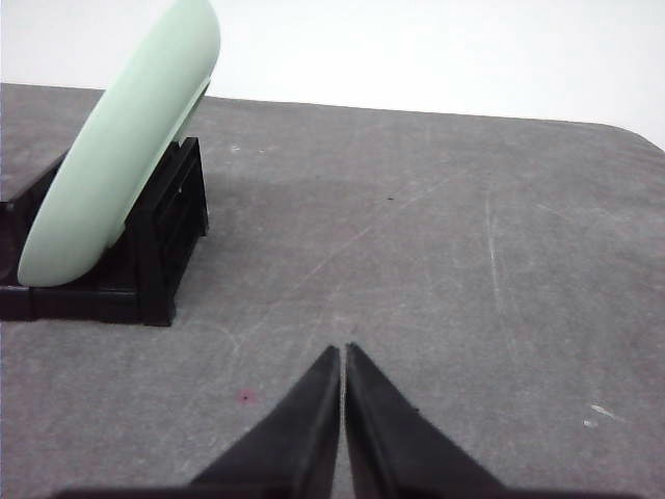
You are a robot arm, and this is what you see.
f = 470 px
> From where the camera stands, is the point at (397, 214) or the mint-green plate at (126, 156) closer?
the mint-green plate at (126, 156)
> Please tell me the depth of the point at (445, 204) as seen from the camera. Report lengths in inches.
17.9 inches
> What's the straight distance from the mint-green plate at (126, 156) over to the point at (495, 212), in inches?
13.3 inches
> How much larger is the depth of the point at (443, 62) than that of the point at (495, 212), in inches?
8.1 inches
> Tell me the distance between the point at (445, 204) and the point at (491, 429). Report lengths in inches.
9.9 inches
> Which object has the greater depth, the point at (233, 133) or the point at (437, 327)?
the point at (233, 133)
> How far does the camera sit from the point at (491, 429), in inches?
9.6 inches
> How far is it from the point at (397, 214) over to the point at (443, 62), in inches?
13.0 inches
